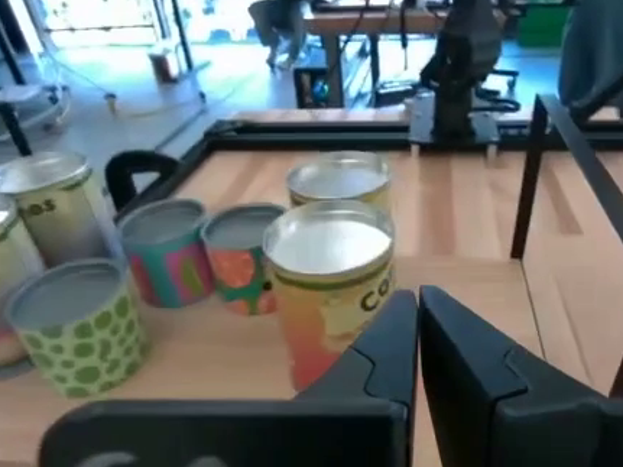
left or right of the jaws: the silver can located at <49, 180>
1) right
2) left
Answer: 2
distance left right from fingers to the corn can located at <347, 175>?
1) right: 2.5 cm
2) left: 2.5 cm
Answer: 2
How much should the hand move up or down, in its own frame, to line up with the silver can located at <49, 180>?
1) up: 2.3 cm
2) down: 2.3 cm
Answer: 2
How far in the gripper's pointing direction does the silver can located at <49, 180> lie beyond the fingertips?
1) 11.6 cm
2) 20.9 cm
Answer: 2
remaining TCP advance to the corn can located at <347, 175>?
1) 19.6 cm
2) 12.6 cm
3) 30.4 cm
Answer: 1
